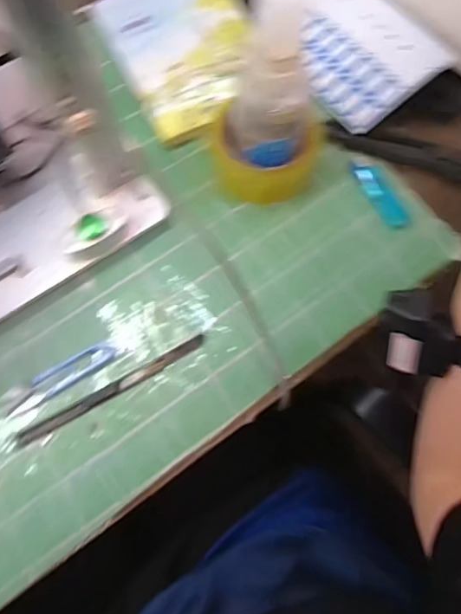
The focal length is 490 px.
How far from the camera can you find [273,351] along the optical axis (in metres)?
0.423

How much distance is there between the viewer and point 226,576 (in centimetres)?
43.1

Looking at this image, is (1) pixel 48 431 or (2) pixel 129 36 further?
(2) pixel 129 36

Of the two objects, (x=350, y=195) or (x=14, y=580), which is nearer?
(x=14, y=580)

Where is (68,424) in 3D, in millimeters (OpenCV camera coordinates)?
(-135, 96, 417)

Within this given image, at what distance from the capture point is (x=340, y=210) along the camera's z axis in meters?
0.460

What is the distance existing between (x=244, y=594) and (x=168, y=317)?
225 mm

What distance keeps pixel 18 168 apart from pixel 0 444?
0.251 m

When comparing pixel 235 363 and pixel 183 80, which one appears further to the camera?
pixel 183 80

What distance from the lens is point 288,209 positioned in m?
0.460

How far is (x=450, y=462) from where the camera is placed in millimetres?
352

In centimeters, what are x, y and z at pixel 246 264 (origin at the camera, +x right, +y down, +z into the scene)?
(1.4, -3.9, 43.8)

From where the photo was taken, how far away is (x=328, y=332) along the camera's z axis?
0.430 metres

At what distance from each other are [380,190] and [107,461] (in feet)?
1.122

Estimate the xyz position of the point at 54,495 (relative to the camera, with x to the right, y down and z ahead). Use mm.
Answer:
(-140, 147, 404)

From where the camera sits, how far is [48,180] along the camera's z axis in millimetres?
447

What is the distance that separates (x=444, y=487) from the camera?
35.3 centimetres

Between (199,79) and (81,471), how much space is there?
0.382 metres

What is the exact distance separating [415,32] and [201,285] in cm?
32.0

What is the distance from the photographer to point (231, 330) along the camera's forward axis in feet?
1.409
